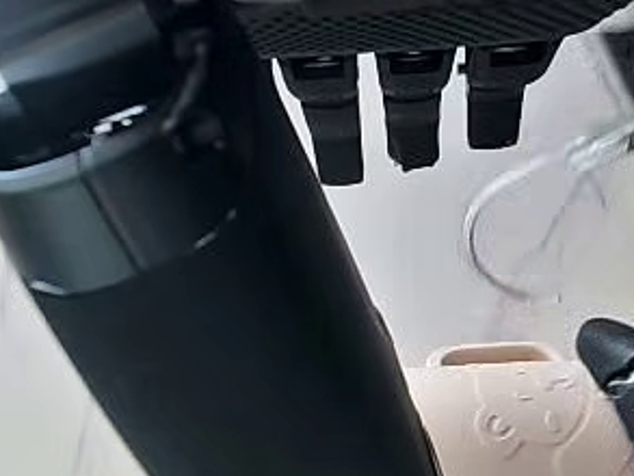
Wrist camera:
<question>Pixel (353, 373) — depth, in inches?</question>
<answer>~2.9 in</answer>
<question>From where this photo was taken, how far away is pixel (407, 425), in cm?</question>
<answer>~8.4 cm</answer>
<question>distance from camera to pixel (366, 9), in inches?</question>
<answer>~2.3 in</answer>
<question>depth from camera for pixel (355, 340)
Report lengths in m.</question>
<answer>~0.075 m</answer>
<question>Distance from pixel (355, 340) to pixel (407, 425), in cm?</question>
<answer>~1.7 cm</answer>
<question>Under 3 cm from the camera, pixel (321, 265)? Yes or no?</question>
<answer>no</answer>
